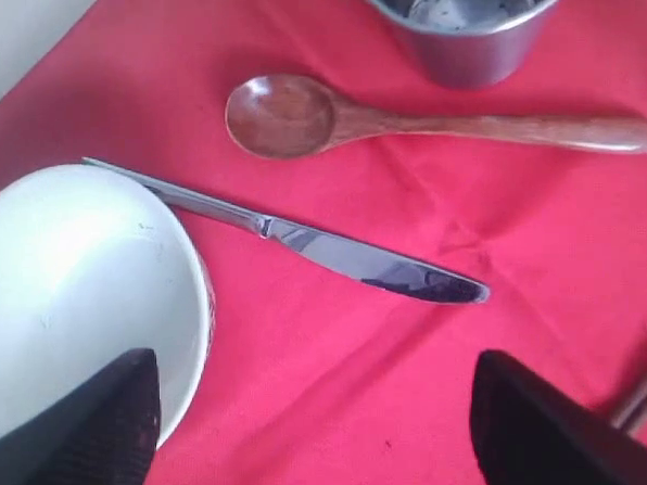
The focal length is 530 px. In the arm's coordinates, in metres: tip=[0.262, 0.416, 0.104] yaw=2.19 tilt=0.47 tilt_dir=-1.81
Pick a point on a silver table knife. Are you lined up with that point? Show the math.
Silver table knife: at (370, 265)
Spot straight below the gripper: (391, 312)
Gap right in the picture: about -0.010 m
Gap up in the picture: about 0.020 m
Picture right, in the arm's axes = (cos(yaw), sin(yaw)) = (cos(2.19), sin(2.19)) = (-0.580, 0.814)
Picture up, in the arm's axes = (-sin(yaw), cos(yaw)) = (-0.814, -0.580)
Move = gap right * picture right + gap up * picture up = -0.010 * (-0.580, 0.814) + 0.020 * (-0.814, -0.580) = (-0.010, -0.020) m
Target = tip + move = (0.262, 0.416) + (-0.010, -0.020) = (0.252, 0.396) m
Distance to move = sqrt((-0.010)^2 + (-0.020)^2) = 0.022 m
Lined up (within 0.02 m)? 0.022 >= 0.02, so no
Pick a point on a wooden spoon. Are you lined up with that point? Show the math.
Wooden spoon: at (283, 116)
Spot straight below the gripper: (391, 312)
Gap right in the picture: about -0.053 m
Gap up in the picture: about 0.087 m
Picture right, in the arm's axes = (cos(yaw), sin(yaw)) = (cos(2.19), sin(2.19)) = (-0.580, 0.814)
Picture up, in the arm's axes = (-sin(yaw), cos(yaw)) = (-0.814, -0.580)
Move = gap right * picture right + gap up * picture up = -0.053 * (-0.580, 0.814) + 0.087 * (-0.814, -0.580) = (-0.040, -0.094) m
Target = tip + move = (0.262, 0.416) + (-0.040, -0.094) = (0.222, 0.322) m
Distance to move = sqrt((-0.040)^2 + (-0.094)^2) = 0.102 m
Lined up (within 0.02 m)? 0.102 >= 0.02, so no
